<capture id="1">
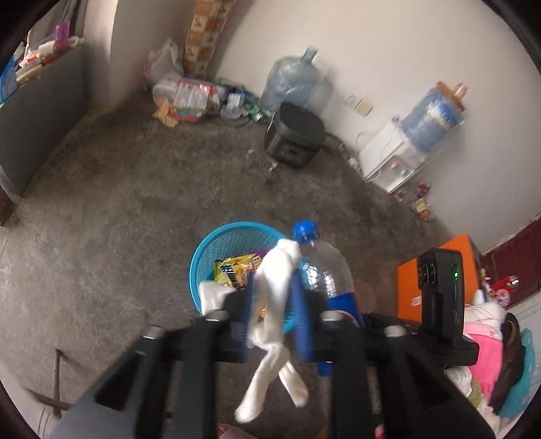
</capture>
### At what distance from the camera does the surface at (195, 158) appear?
760 millimeters.

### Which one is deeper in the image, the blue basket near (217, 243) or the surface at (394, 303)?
The surface at (394, 303).

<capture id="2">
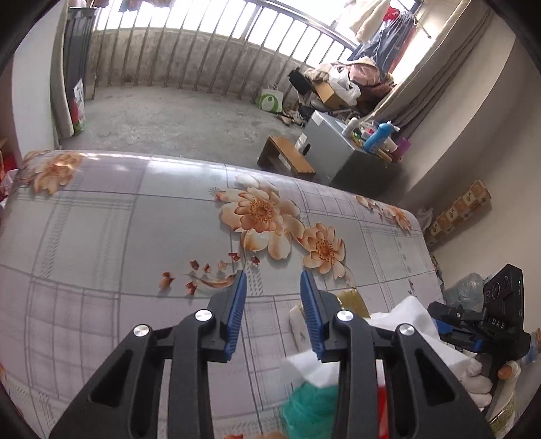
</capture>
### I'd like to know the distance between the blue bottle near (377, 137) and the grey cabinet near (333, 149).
231 millimeters.

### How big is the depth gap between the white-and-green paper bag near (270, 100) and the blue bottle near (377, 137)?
922 millimeters.

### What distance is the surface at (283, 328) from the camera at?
169 millimeters.

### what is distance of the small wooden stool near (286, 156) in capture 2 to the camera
969 millimeters.

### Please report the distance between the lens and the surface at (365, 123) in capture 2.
1065 millimeters.

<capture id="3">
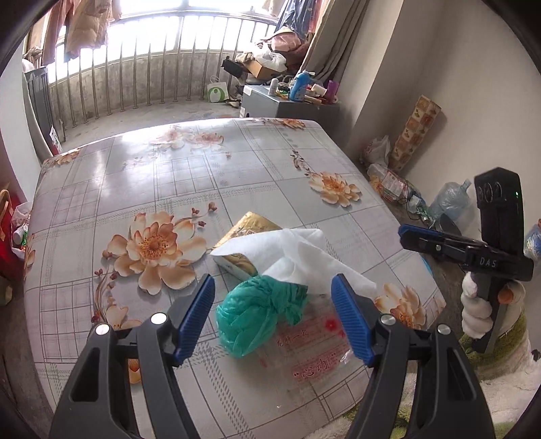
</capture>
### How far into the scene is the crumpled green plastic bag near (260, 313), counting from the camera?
163 millimeters.

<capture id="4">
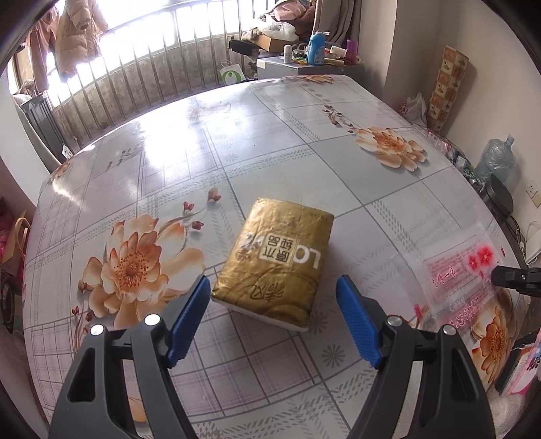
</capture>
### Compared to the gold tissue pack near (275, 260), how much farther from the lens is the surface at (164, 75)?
1328 millimeters.

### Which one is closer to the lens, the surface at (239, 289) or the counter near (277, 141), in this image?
The surface at (239, 289).

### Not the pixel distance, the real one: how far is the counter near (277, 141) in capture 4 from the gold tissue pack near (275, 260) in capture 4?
165 millimeters.

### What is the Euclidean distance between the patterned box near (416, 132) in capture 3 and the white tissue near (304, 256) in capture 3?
1641 millimeters.

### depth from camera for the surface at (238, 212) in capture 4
172 millimeters.

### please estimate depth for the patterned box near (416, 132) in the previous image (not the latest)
1172 millimeters.

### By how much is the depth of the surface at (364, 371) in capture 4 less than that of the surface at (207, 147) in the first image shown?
711 millimeters.

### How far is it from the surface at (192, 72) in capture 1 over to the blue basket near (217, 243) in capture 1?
1082 millimeters.

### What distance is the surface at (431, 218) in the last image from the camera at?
162 millimeters.

